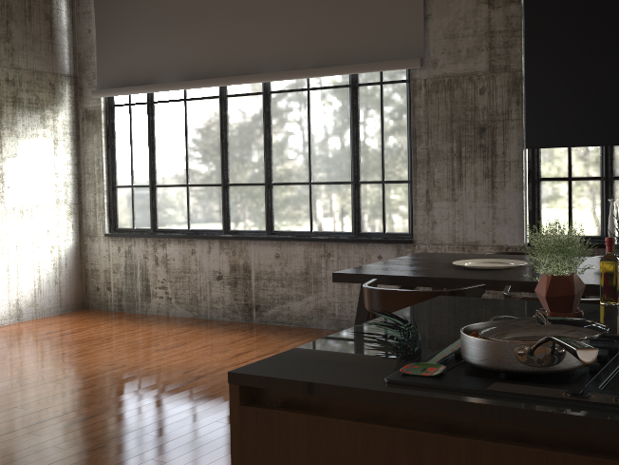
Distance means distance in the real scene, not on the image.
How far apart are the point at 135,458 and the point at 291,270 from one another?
14.7ft

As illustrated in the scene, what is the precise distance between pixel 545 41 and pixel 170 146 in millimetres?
4666

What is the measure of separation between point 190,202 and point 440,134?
3343 mm

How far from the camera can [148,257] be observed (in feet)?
34.3

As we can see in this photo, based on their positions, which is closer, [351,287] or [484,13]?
[484,13]

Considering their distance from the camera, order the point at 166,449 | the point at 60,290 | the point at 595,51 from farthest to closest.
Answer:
the point at 60,290 > the point at 595,51 > the point at 166,449

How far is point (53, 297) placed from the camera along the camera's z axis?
1057 cm

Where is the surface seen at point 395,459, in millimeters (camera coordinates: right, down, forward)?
(165, 437, 1637)

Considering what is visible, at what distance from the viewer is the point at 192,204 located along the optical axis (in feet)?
33.4

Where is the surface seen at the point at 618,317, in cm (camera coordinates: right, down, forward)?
(87, 24, 241)

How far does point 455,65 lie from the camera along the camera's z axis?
8.29 meters

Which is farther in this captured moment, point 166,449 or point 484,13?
point 484,13

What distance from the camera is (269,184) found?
31.4 feet

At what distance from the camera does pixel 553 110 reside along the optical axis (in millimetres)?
7857

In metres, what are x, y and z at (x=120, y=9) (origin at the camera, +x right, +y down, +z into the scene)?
(-2.36, -2.78, 10.36)

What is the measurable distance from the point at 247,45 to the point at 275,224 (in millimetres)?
2058

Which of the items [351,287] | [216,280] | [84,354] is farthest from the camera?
[216,280]

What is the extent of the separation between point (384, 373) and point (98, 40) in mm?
9650

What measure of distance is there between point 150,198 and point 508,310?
834 cm

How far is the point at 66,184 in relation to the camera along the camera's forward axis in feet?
35.2

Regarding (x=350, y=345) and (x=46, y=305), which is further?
(x=46, y=305)

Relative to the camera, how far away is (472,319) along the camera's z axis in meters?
2.42

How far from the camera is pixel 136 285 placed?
1058cm
